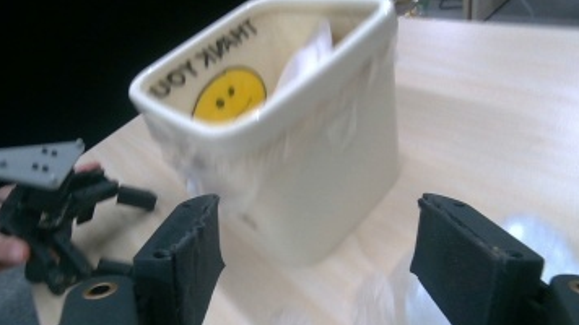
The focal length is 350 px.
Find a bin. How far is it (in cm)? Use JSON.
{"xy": [295, 155], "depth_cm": 21.2}
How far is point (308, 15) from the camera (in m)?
0.292
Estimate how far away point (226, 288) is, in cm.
29.9
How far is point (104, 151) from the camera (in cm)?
53.7
